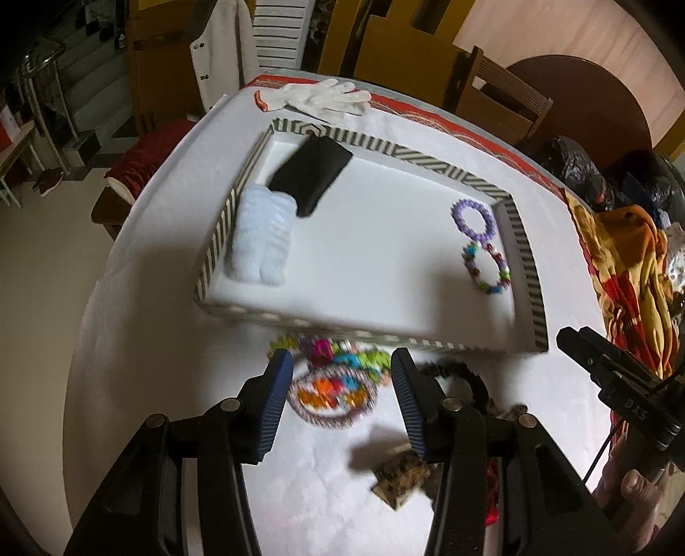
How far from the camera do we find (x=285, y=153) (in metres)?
0.274

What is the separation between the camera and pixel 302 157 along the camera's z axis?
234 mm

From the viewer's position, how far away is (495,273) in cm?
27.8

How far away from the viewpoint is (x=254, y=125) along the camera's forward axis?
0.953 ft

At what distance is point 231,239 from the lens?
0.208 m

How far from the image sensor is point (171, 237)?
0.673 ft

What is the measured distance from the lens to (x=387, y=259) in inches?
9.69

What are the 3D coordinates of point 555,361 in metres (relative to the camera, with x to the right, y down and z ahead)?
(0.283, 0.099, 0.257)

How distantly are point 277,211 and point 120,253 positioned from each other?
17.0 cm

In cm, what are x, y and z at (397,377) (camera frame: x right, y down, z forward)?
(2.3, 3.9, 10.9)

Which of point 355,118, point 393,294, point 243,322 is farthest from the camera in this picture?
point 355,118

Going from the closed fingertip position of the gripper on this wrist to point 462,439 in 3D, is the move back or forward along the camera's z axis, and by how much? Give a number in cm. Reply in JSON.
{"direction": "back", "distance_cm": 7.2}

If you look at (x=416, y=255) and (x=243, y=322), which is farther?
(x=416, y=255)

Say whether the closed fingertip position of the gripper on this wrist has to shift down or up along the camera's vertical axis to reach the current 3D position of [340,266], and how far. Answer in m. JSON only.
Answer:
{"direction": "up", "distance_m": 0.053}

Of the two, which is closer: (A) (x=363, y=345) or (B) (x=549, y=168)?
(A) (x=363, y=345)

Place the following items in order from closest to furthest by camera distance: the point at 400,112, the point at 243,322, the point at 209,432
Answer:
the point at 209,432, the point at 243,322, the point at 400,112

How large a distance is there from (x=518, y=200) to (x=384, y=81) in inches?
26.73

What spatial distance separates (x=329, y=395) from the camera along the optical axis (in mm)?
183

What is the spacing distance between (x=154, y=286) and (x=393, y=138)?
0.362m

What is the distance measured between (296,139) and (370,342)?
245mm

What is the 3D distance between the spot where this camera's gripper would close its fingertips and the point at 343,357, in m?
0.051

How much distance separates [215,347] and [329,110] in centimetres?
36.4

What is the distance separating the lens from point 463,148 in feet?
1.292

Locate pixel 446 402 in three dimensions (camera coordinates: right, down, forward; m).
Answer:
(0.034, 0.038, 0.075)

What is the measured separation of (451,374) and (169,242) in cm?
28.3

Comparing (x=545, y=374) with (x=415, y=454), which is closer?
(x=415, y=454)

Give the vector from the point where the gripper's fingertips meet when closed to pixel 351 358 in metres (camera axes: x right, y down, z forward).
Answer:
(0.006, 0.015, 0.048)
